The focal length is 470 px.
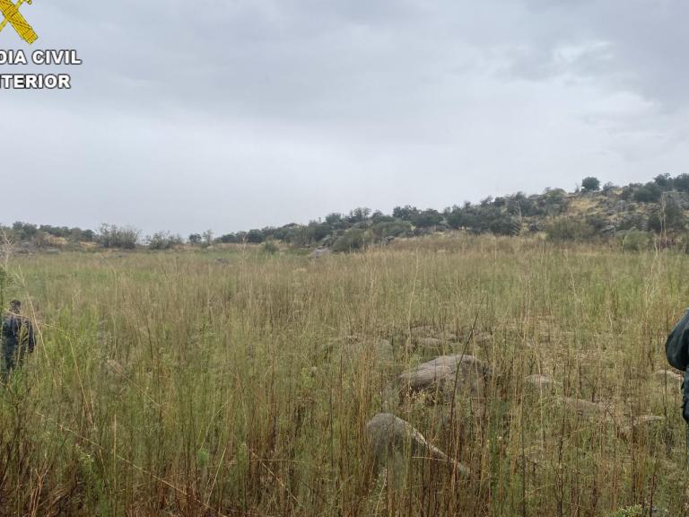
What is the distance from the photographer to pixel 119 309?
7840 millimetres

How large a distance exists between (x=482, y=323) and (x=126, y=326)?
4.88 meters

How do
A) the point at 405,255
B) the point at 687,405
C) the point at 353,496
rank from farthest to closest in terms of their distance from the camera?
the point at 405,255 > the point at 687,405 > the point at 353,496

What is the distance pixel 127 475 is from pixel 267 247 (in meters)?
26.8

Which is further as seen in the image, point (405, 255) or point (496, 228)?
point (496, 228)

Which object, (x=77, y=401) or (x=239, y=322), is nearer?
(x=77, y=401)

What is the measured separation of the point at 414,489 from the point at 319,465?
0.57 meters

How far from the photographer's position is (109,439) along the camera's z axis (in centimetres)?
281

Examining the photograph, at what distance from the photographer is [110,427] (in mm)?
2927

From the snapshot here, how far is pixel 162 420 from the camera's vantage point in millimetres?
2963

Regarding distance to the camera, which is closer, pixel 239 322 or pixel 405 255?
pixel 239 322

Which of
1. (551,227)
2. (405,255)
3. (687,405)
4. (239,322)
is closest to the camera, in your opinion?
(687,405)

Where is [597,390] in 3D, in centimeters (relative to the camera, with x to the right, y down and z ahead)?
(216, 113, 399)

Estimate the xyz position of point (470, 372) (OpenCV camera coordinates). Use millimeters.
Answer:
(1112, 1001, 4135)

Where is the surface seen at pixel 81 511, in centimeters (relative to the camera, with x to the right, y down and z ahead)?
(-134, 128, 242)

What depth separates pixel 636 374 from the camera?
4387 millimetres

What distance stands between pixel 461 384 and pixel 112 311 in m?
5.66

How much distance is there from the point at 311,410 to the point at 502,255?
11781 millimetres

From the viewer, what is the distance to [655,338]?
5370 millimetres

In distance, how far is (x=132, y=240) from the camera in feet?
116

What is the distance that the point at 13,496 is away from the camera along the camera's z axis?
2.21 metres

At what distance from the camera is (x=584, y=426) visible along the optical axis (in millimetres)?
3474

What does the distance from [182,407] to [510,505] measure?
6.99ft
